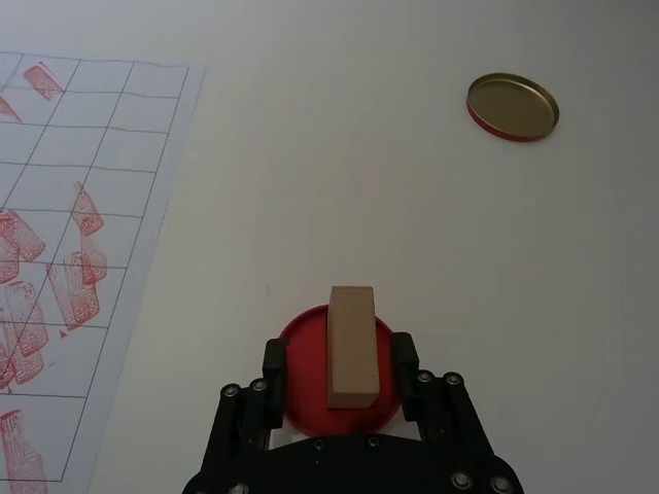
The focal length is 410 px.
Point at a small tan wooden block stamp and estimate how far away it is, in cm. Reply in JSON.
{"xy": [352, 346], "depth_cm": 16.4}
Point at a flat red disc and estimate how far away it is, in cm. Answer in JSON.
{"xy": [299, 381], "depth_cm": 17.9}
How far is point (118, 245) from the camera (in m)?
0.223
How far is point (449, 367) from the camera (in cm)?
20.2
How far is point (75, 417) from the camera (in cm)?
18.1
